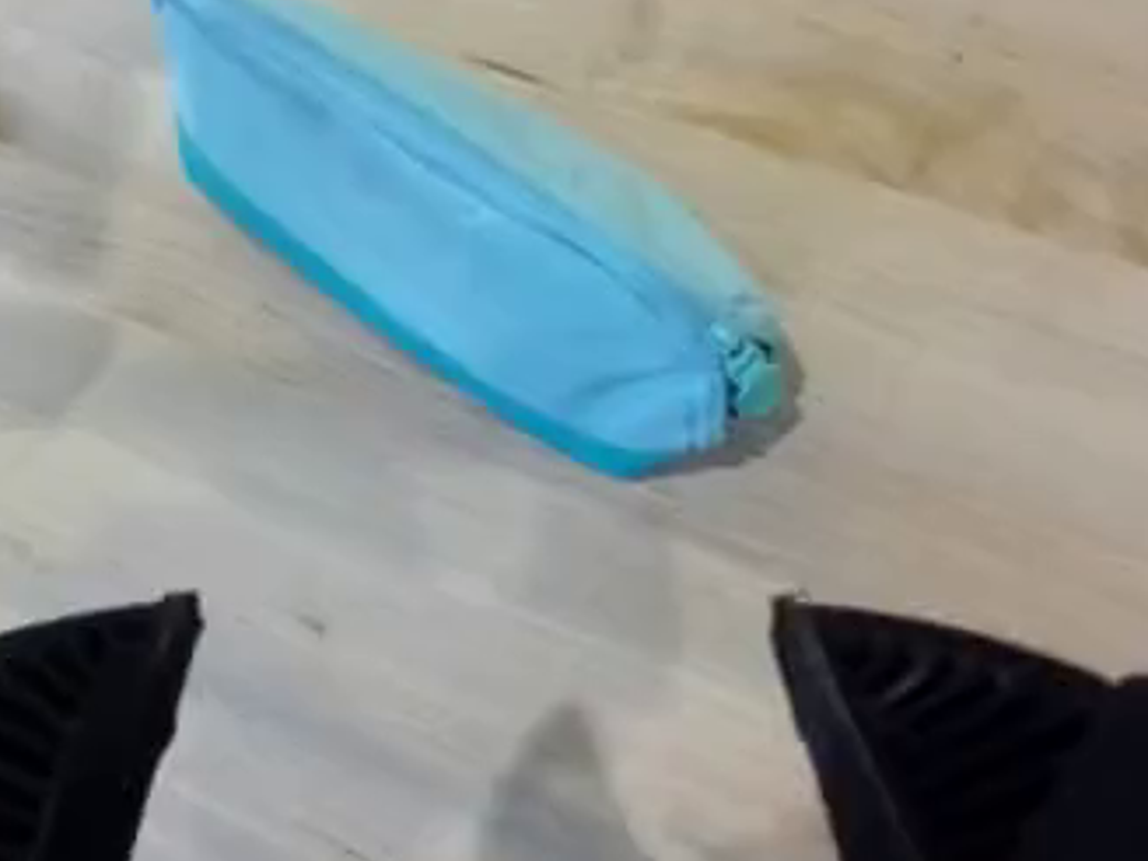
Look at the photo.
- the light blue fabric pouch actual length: 235 mm
